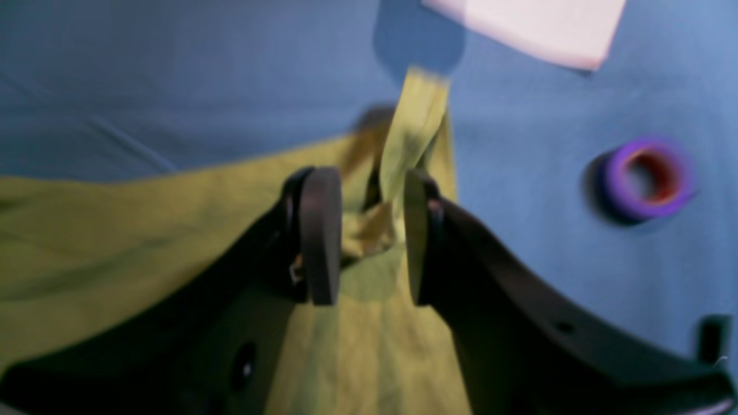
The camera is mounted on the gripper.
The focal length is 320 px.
Query: Give me the depth of the purple tape roll. (Unit: millimetres) Tell me briefly. (Use 'N/A' if it's out of view.)
Result: I'd estimate 208 millimetres.
